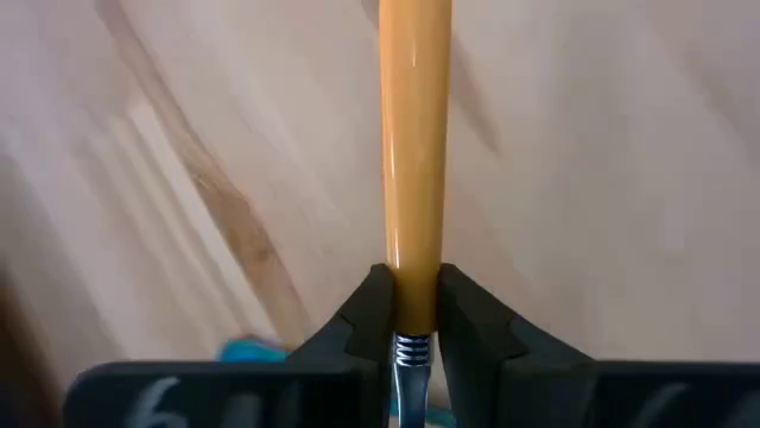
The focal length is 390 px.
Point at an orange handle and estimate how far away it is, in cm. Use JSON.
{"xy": [416, 19], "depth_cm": 7.9}
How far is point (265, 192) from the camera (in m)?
0.155
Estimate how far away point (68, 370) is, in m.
0.160
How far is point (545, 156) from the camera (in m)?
0.145
